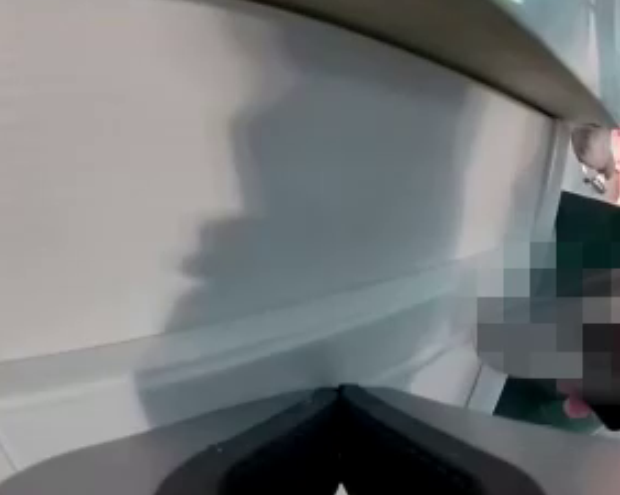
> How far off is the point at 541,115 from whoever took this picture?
approximately 17.0 cm
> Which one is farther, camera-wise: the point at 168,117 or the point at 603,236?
the point at 603,236
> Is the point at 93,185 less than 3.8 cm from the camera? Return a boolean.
false
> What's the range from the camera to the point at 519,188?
approximately 18.1 cm
